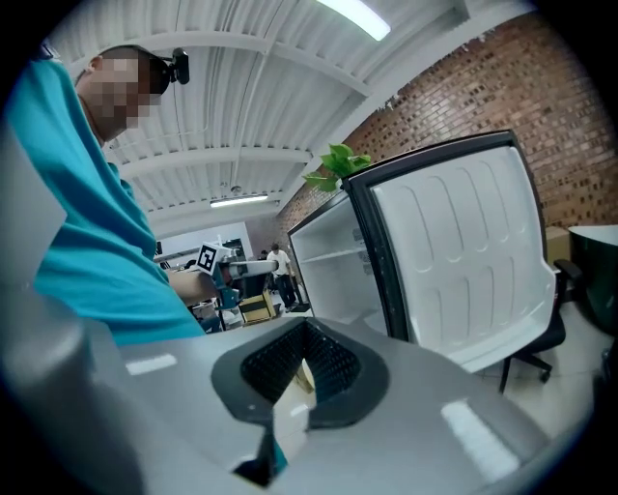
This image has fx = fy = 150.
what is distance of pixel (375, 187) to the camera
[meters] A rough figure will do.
0.23

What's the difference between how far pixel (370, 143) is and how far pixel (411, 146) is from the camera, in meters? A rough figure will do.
0.37

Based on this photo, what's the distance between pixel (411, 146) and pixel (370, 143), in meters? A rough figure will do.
0.52

